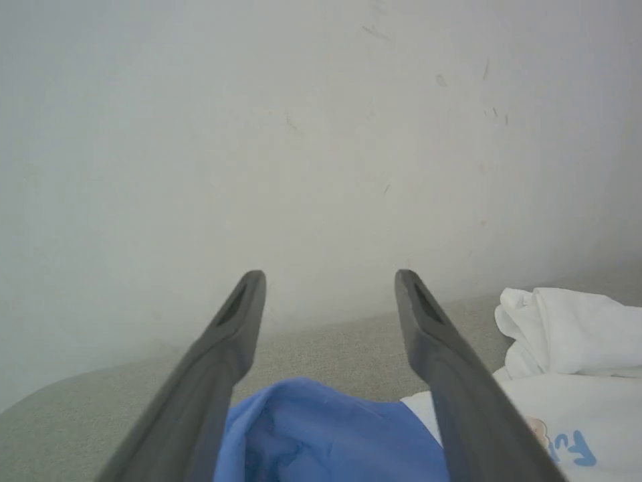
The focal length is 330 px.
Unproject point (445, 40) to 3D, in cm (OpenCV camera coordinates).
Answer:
(15.8, -25.6, 40.3)

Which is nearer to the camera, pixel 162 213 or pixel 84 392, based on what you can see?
pixel 84 392

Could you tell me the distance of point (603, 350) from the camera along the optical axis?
218 millimetres

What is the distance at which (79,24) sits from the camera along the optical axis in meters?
0.375

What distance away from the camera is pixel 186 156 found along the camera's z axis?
0.442 metres

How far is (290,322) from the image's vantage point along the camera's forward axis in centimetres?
55.7

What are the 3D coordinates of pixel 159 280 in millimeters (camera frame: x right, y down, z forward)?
(-242, 59, 511)

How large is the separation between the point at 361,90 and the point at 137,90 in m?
0.277

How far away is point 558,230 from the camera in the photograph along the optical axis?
0.525 m

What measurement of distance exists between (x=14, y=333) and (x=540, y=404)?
2.317ft

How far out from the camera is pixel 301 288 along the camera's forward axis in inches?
20.99

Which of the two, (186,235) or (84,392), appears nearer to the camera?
(84,392)

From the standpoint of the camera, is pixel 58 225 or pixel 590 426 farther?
pixel 58 225

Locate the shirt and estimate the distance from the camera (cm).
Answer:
[638, 402], 20.6 cm

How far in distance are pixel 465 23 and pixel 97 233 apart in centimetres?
56.8

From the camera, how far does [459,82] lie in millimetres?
424

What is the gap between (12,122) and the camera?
41.1 centimetres

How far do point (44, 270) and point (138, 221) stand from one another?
6.45 inches
